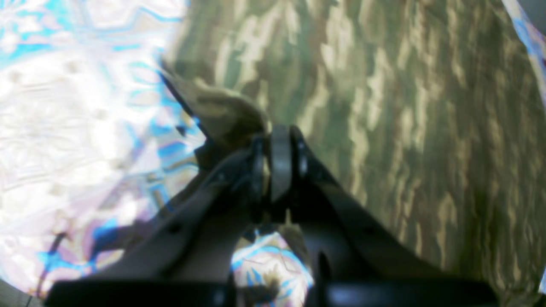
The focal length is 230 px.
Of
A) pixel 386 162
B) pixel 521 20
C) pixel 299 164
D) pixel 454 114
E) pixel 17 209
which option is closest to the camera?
pixel 299 164

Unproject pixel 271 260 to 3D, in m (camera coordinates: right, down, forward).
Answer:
(-0.004, 0.085, 0.189)

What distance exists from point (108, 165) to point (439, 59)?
0.419 metres

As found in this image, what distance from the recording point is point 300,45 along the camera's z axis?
0.234 meters

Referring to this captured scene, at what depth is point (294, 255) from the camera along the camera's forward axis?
0.197 metres

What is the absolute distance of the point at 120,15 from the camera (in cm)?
16.9

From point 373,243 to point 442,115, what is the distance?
340mm

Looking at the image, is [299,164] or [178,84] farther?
[178,84]

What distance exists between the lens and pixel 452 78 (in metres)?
0.344

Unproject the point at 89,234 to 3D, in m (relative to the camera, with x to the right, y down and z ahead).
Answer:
(-0.118, 0.049, 0.144)

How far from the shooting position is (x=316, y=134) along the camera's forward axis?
0.742ft

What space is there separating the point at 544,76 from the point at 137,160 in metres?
0.792

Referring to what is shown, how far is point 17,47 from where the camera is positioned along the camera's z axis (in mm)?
142

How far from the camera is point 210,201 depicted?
0.074 meters

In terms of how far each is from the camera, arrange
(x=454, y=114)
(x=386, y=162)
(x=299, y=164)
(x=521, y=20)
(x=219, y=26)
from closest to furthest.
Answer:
1. (x=299, y=164)
2. (x=219, y=26)
3. (x=386, y=162)
4. (x=454, y=114)
5. (x=521, y=20)

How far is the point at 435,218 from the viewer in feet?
0.927

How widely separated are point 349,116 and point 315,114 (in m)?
0.043

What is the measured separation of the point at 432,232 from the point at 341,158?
0.516 feet

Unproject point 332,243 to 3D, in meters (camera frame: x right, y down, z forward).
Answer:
(0.017, 0.027, 0.071)

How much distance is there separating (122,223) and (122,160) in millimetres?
42

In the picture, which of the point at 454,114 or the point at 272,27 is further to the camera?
the point at 454,114

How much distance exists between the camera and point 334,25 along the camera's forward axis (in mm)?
255
